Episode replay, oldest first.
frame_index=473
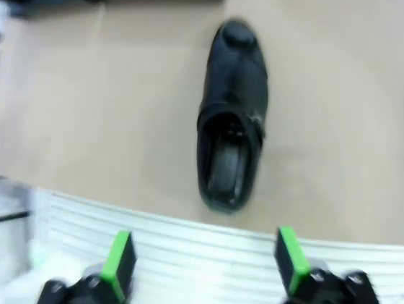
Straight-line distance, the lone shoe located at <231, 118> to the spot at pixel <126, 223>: 15.1 inches.
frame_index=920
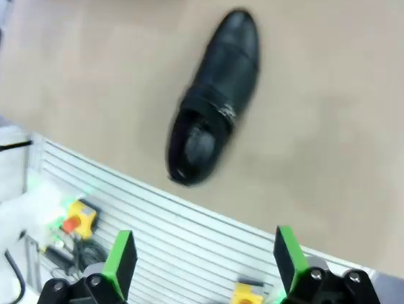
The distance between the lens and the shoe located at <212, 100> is 12.9 inches.
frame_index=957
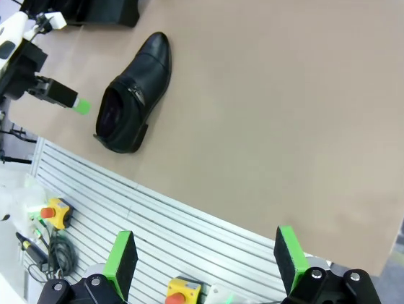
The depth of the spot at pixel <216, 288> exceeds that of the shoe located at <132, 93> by 4.1 inches.
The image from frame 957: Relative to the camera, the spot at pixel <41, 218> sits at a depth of 30.5 inches.
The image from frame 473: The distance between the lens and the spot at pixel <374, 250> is 17.9 inches.
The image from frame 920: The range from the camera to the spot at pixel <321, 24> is 13.4 inches.
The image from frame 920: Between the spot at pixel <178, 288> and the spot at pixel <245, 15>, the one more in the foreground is the spot at pixel <245, 15>.
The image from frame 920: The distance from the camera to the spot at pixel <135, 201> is 25.5 inches.
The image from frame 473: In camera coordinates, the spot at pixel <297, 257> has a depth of 4.1 inches.
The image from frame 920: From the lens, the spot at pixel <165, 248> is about 25.6 inches away.
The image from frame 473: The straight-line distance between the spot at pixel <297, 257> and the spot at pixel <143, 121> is 13.3 inches.
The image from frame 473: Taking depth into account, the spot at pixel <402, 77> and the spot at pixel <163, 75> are 15.6 inches apart.
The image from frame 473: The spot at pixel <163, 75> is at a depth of 15.5 inches.
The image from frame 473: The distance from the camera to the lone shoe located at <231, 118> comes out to 11.5 inches.
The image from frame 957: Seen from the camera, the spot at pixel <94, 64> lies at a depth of 25.1 inches.
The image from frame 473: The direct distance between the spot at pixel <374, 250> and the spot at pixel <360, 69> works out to 15.0 inches.
